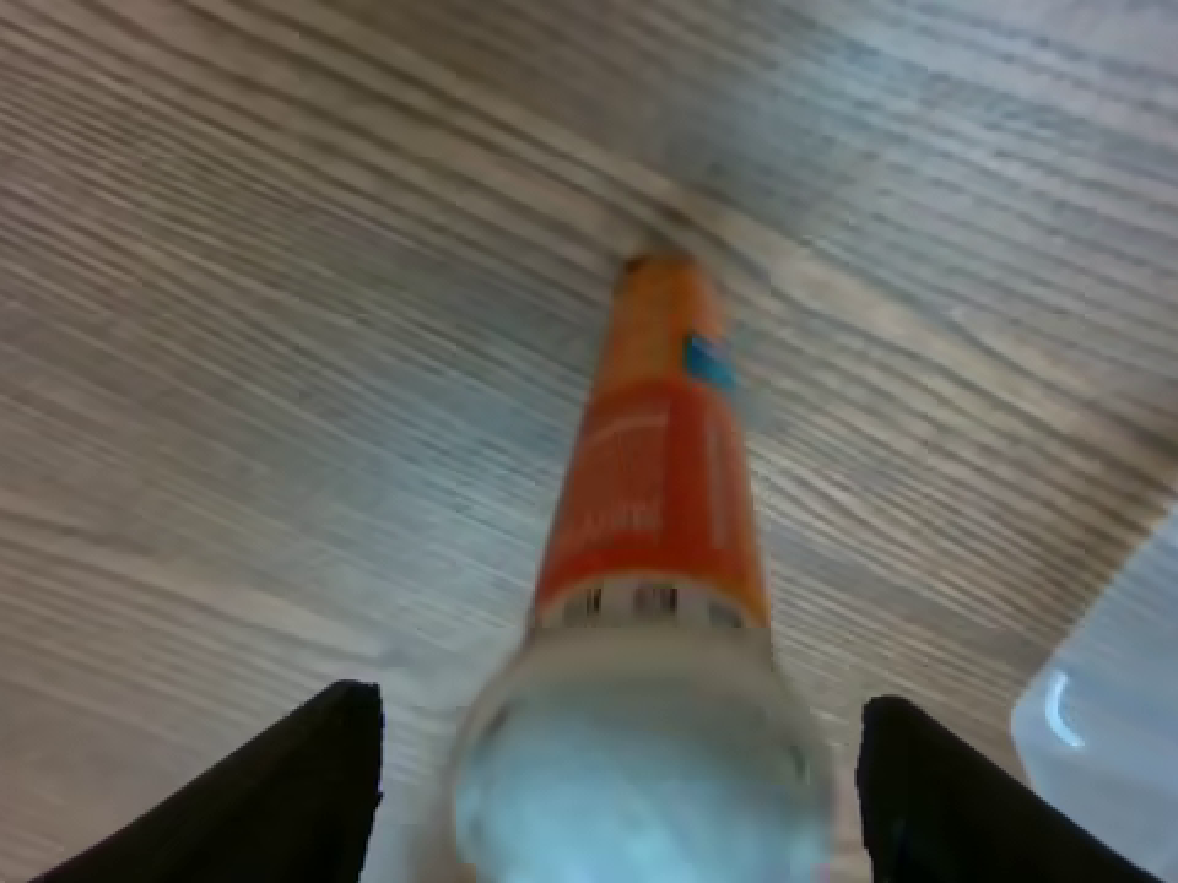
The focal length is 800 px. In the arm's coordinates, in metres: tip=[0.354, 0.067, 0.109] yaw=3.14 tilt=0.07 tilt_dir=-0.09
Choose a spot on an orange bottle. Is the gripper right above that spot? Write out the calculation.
Orange bottle: pixel (651, 491)
Spot straight below the gripper: (649, 377)
Gap right in the image ~ 0.004 m
Gap up in the image ~ 0.026 m, after correcting for the viewing angle (in raw pixels, the point is below the landing spot)
Image right, in the arm's axes = (cos(yaw), sin(yaw)) = (cos(3.14), sin(3.14)) = (-1.000, 0.002)
Image up, in the arm's axes = (-sin(yaw), cos(yaw)) = (-0.002, -1.000)
Move = gap right * image right + gap up * image up = 0.004 * (-1.000, 0.002) + 0.026 * (-0.002, -1.000) = (-0.004, -0.026) m
Goal = tip + move = (0.354, 0.067) + (-0.004, -0.026) = (0.350, 0.041) m
Length of the move = sqrt((-0.004)**2 + (-0.026)**2) = 0.026 m
Lined up (within 0.02 m)? 0.026 >= 0.02, so no
